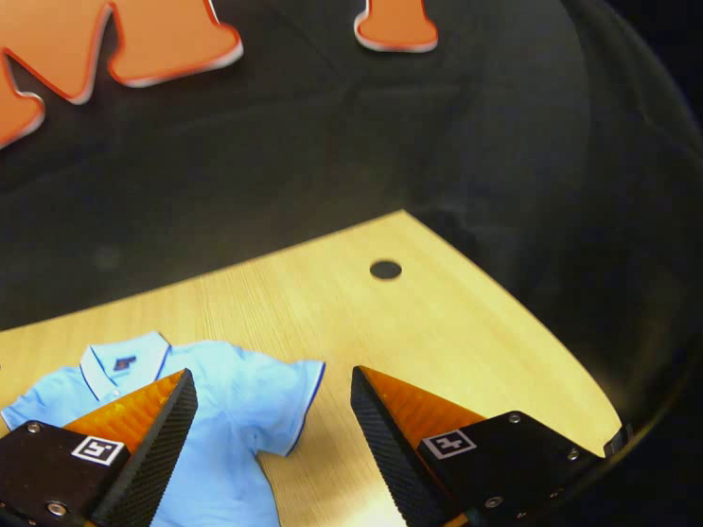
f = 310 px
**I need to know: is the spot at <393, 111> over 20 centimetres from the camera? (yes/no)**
Yes.

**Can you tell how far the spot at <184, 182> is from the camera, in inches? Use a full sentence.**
Looking through the camera, the spot at <184, 182> is about 13.9 inches away.

